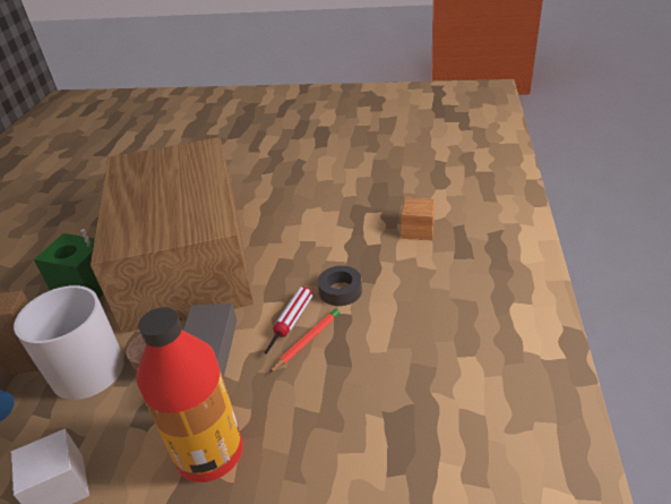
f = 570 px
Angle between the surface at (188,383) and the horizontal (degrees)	61
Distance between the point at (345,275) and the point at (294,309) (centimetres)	8.6
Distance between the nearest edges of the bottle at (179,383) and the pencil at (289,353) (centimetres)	6.8
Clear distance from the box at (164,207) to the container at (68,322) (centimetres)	1.8
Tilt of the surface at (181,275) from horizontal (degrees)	90
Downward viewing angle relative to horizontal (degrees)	39
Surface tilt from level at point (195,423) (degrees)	90
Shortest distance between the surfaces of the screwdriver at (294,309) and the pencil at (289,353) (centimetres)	1.4
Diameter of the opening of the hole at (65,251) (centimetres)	2.8
